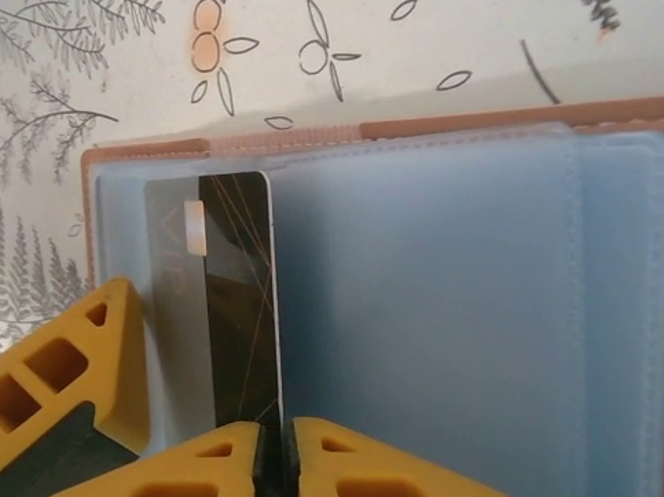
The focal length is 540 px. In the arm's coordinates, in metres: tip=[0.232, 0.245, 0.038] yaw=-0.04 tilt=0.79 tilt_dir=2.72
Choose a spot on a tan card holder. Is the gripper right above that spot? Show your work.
Tan card holder: at (479, 118)
Going straight down, the gripper lands at: (343, 408)
Error right in the image ≈ 0.022 m
Error up in the image ≈ 0.055 m
Image right, in the arm's axes = (cos(yaw), sin(yaw)) = (cos(-0.04), sin(-0.04)) = (0.999, -0.040)
Image up, in the arm's axes = (-sin(yaw), cos(yaw)) = (0.040, 0.999)
Move = error right × image right + error up × image up = 0.022 × (0.999, -0.040) + 0.055 × (0.040, 0.999) = (0.024, 0.054) m
Goal = tip + move = (0.232, 0.245) + (0.024, 0.054) = (0.256, 0.299) m
Length of the move = √(0.024² + 0.054²) = 0.059 m
Lined up (within 0.02 m)? 0.059 ≥ 0.02, so no
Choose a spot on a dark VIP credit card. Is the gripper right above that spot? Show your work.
Dark VIP credit card: at (234, 294)
Going straight down, the gripper lands at: (343, 408)
Error right in the image ≈ -0.013 m
Error up in the image ≈ 0.025 m
Image right, in the arm's axes = (cos(yaw), sin(yaw)) = (cos(-0.04), sin(-0.04)) = (0.999, -0.040)
Image up, in the arm's axes = (-sin(yaw), cos(yaw)) = (0.040, 0.999)
Move = error right × image right + error up × image up = -0.013 × (0.999, -0.040) + 0.025 × (0.040, 0.999) = (-0.012, 0.025) m
Goal = tip + move = (0.232, 0.245) + (-0.012, 0.025) = (0.220, 0.270) m
Length of the move = √((-0.012)² + 0.025²) = 0.028 m
Lined up (within 0.02 m)? 0.028 ≥ 0.02, so no
